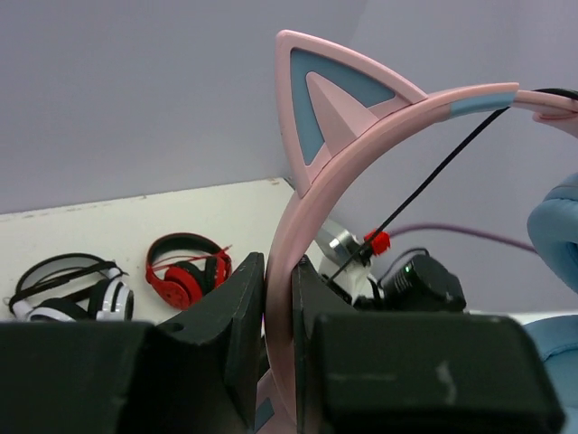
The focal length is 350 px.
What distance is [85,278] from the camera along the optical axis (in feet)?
2.02

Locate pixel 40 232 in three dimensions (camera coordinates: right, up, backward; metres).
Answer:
(-0.482, -0.022, -0.670)

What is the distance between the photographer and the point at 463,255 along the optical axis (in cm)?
79.3

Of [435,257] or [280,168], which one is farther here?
[280,168]

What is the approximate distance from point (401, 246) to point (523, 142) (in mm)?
358

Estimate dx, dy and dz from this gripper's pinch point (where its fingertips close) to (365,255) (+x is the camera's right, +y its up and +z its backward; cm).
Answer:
(7.4, -1.5, -17.5)

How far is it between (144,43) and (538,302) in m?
0.90

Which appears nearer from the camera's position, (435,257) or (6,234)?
(6,234)

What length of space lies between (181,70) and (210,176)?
12.09 inches

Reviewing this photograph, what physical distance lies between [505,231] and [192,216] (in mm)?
690

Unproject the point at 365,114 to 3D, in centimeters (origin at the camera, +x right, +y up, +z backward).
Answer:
(2.6, 3.7, -12.2)

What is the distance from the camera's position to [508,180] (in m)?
0.70

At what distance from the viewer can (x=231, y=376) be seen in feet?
0.23

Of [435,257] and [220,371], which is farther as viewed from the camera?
[435,257]

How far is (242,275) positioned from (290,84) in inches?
2.60

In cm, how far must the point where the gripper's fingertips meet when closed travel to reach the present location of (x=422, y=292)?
24.8

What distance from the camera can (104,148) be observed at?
0.71 metres

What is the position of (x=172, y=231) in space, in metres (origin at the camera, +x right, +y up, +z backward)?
(-0.268, -0.023, -0.793)

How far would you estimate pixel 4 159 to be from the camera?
61.0cm

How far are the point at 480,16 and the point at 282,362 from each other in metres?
0.81

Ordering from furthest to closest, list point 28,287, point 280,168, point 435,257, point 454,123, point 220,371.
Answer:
point 280,168 → point 435,257 → point 454,123 → point 28,287 → point 220,371

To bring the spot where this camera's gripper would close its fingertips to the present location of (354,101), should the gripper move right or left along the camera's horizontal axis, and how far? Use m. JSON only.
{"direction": "right", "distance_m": 0.027}

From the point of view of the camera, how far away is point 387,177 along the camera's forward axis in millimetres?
902

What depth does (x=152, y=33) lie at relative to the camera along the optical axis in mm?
616

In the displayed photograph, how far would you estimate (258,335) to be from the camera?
12.0 centimetres

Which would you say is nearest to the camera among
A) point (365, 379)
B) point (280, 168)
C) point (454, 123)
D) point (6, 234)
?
point (365, 379)

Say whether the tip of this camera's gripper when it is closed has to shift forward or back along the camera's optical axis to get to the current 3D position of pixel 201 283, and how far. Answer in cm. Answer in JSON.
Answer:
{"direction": "forward", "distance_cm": 47.8}
